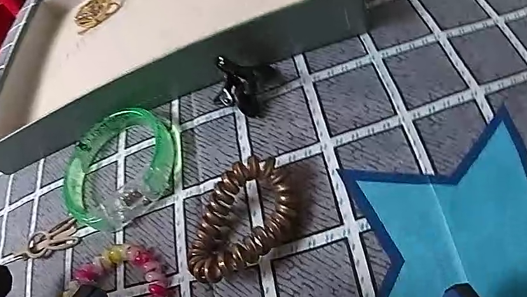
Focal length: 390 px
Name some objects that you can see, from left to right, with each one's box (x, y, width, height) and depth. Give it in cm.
- metal hair clip: [11, 217, 70, 44], 20.9 cm
- green bangle: [64, 108, 115, 124], 19.2 cm
- brown spiral hair tie: [188, 156, 110, 127], 15.3 cm

